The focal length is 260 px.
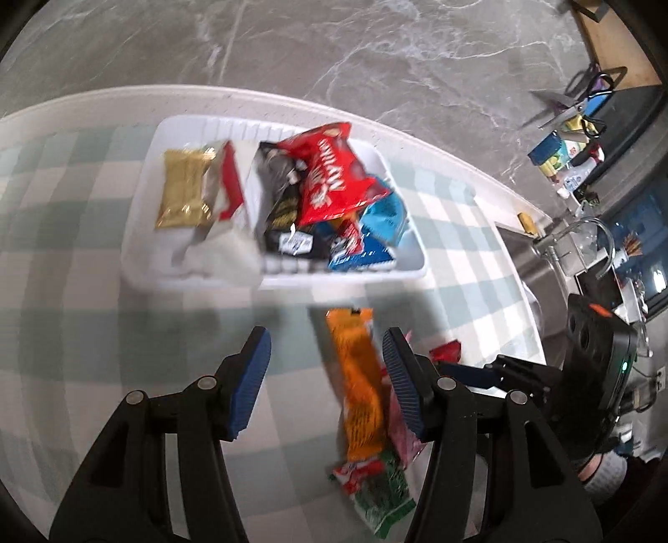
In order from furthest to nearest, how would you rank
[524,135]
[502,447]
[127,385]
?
[524,135] > [127,385] > [502,447]

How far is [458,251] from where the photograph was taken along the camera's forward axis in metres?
0.358

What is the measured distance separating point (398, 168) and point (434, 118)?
0.337ft

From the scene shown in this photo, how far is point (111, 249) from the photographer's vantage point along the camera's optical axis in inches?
6.11

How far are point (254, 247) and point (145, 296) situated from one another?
0.091 meters

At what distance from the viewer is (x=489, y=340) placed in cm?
30.6

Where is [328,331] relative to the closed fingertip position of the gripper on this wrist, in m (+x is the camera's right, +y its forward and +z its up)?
(0.002, 0.079, -0.015)

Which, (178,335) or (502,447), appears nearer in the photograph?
(502,447)

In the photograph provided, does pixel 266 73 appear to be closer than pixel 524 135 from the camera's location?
Yes

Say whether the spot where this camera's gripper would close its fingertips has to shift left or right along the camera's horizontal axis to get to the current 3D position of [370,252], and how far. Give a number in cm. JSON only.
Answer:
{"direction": "right", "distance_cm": 3.7}

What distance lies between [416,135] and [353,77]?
15.2 centimetres

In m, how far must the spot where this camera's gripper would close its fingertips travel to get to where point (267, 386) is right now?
0.074

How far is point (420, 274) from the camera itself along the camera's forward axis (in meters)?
0.248

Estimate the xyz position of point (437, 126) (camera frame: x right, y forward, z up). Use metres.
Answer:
(0.175, 0.336, 0.228)

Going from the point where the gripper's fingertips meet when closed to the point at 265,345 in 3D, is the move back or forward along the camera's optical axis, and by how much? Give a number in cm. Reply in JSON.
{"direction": "back", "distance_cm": 2.3}

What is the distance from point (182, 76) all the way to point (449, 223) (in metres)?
0.423

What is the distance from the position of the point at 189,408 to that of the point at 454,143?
0.486 m

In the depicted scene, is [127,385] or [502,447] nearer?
[502,447]

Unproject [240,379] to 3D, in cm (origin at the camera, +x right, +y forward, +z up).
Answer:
(-2.9, 7.8, -3.6)

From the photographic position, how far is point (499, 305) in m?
0.358

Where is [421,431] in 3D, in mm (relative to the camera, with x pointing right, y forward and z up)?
(27, 61, -46)

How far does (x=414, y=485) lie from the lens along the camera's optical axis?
171 mm

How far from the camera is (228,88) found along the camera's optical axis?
0.220 meters

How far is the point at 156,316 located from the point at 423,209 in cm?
36.2

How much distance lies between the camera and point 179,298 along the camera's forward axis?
16.7 centimetres

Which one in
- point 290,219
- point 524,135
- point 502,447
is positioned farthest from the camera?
point 524,135

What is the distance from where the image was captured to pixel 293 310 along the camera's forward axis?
0.669 feet
